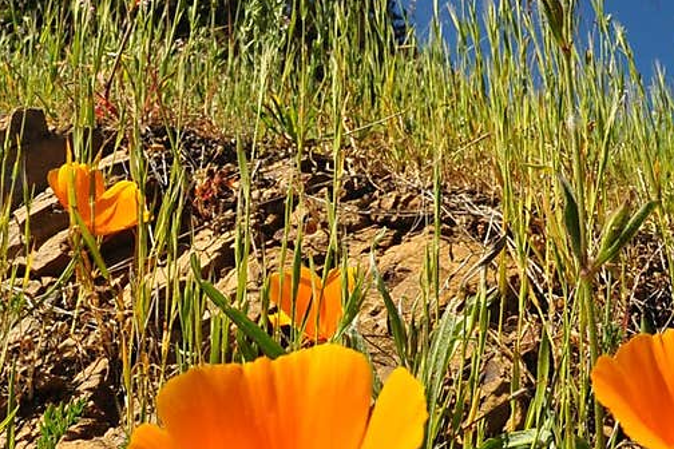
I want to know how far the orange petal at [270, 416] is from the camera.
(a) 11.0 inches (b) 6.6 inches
a
